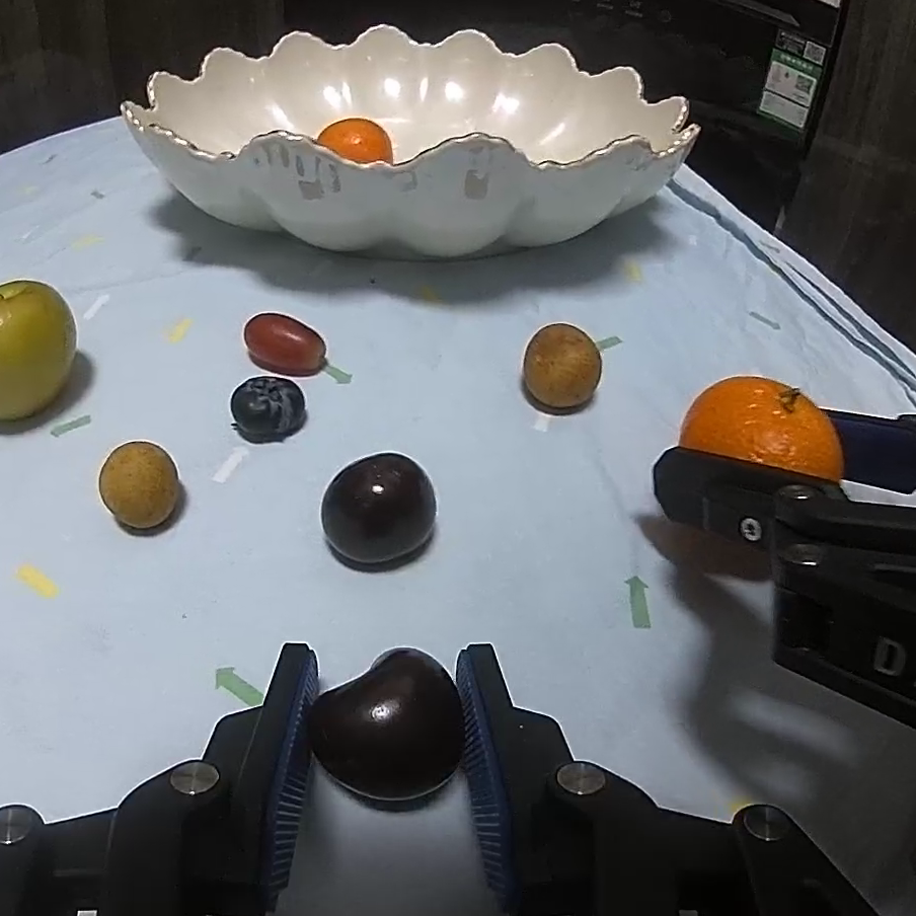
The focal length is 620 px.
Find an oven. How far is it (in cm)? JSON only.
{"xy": [597, 8], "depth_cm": 39.3}
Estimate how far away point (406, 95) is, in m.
0.350
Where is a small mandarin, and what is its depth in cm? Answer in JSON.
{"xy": [356, 142], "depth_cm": 24.0}
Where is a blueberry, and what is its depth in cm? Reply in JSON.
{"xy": [270, 408], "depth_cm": 17.5}
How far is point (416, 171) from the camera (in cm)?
18.1
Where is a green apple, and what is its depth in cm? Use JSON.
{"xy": [11, 363], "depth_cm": 16.5}
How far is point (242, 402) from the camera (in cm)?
17.6
